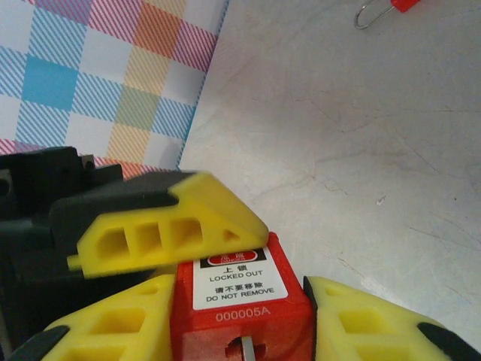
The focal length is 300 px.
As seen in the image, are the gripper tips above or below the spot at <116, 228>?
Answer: below
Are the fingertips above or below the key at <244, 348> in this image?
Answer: above
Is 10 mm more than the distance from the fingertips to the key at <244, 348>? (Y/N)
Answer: N
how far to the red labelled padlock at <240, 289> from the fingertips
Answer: 1.2 cm
